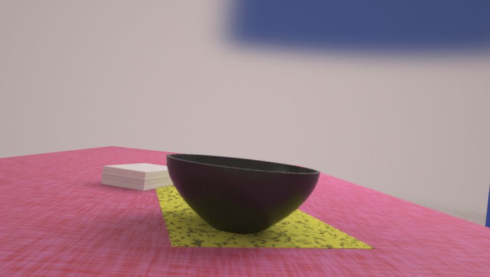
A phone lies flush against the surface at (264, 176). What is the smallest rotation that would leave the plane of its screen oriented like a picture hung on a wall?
about 8 deg
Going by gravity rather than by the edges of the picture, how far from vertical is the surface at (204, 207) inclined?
about 44 deg
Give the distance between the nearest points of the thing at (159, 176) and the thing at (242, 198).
about 14.4 cm
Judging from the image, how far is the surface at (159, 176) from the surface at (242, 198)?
about 33.1 cm
